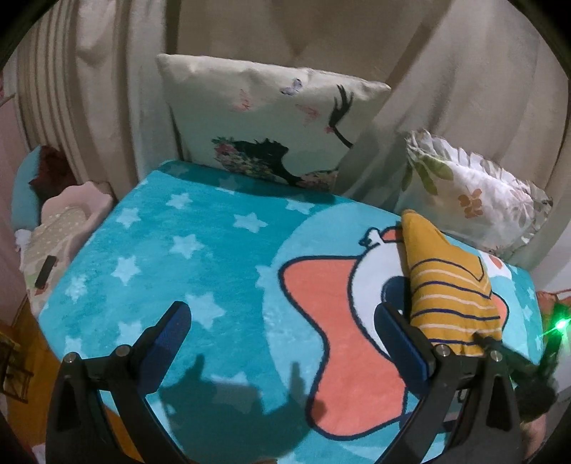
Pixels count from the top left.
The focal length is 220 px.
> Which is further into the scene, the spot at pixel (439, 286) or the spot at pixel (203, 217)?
spot at pixel (203, 217)
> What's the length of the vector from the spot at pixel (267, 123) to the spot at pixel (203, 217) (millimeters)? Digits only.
188
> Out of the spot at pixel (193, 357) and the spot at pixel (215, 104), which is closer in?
spot at pixel (193, 357)
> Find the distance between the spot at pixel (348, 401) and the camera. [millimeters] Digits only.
202
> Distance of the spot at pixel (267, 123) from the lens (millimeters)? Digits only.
297
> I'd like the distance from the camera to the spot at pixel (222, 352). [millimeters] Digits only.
231
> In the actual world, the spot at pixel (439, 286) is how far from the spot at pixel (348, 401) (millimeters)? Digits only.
198
